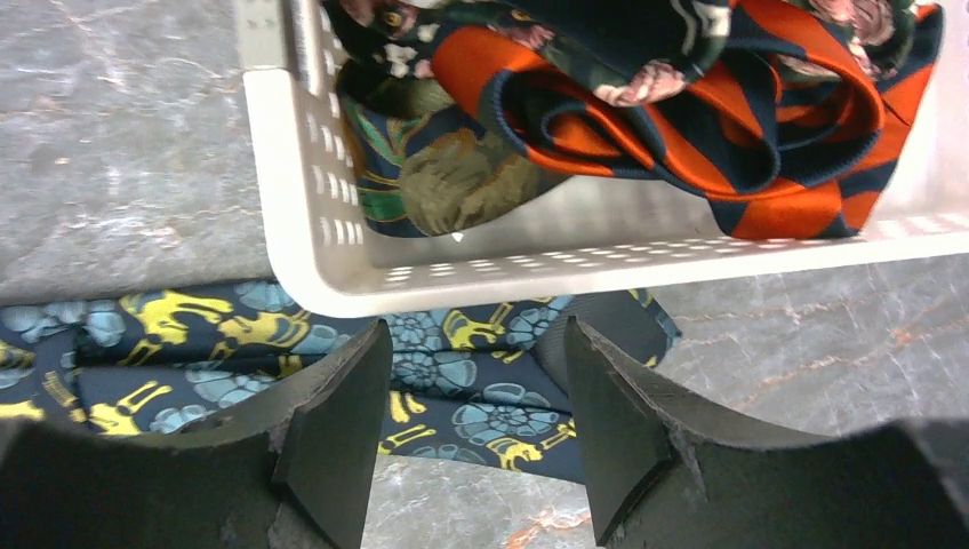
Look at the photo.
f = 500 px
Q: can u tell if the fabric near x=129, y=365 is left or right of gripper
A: Going by the photo, left.
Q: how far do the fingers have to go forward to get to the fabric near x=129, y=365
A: 0.012 meters.
